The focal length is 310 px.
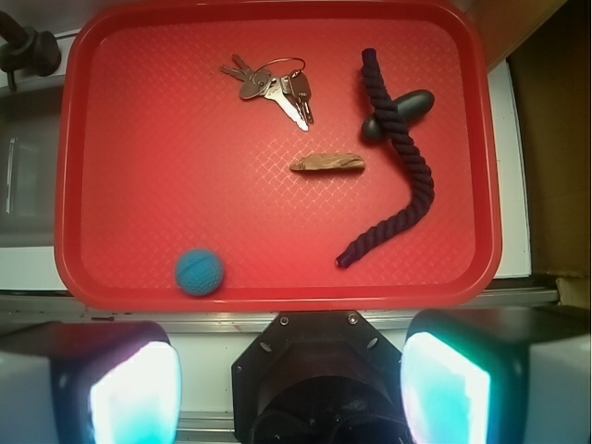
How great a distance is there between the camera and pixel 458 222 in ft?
0.970

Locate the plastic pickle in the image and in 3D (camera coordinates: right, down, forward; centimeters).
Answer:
(407, 107), at (11.6, -10.9, 27.6)

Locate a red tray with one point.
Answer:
[277,298]

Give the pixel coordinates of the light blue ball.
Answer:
[200, 272]

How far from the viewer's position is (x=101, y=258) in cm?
29.1

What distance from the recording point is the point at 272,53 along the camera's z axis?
304 millimetres

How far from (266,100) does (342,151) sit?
0.091 metres

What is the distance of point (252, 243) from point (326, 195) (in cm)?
8.5

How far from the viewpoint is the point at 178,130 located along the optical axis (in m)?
0.299

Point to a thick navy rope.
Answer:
[399, 148]

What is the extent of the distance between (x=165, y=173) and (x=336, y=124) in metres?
0.175

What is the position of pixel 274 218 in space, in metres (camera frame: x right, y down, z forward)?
(-0.007, -0.007, 0.295)

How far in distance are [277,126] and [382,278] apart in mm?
180

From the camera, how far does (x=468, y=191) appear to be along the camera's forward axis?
298 millimetres

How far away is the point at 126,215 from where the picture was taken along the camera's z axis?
294mm

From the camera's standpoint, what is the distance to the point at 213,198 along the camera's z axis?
0.295 metres

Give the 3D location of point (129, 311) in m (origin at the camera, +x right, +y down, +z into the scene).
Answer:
(-0.142, 0.080, 0.280)

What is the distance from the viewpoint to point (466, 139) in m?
0.302
